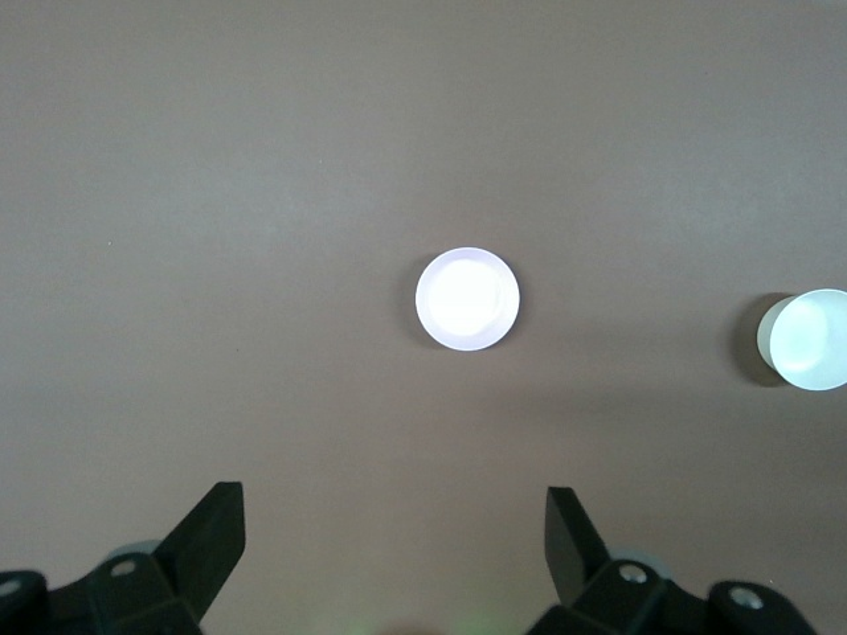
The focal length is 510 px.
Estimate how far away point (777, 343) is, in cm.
59.7
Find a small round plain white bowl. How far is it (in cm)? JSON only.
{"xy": [807, 339], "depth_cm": 60.2}
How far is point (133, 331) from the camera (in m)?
0.65
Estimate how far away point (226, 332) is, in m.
0.65
